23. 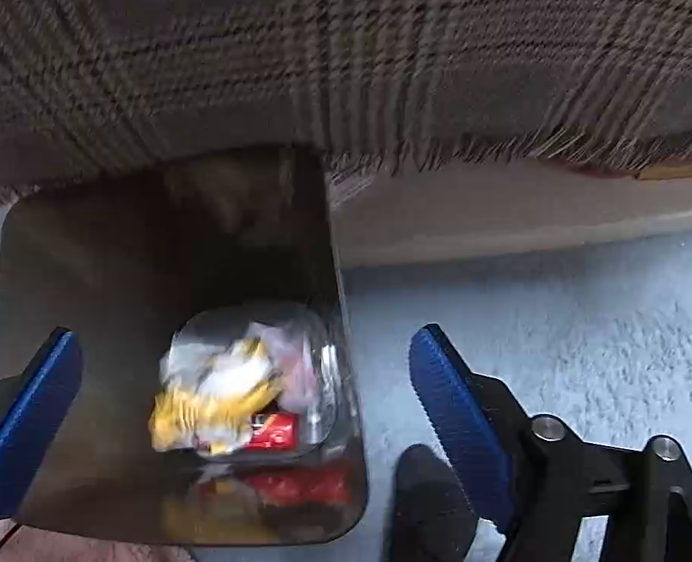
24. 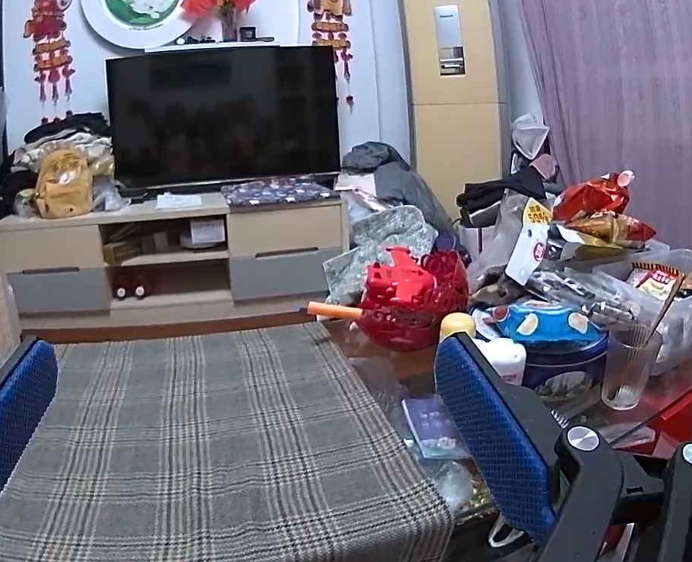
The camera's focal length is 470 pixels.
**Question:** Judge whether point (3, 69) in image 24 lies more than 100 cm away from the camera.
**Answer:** yes

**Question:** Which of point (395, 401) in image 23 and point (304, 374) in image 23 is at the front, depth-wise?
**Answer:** point (304, 374) in image 23

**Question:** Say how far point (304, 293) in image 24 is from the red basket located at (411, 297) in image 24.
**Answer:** about 120.3 cm

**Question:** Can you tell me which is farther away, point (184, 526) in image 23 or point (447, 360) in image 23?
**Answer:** point (184, 526) in image 23

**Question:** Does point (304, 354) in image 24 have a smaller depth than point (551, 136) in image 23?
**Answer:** no

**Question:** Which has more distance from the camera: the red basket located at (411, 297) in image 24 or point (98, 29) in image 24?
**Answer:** point (98, 29) in image 24

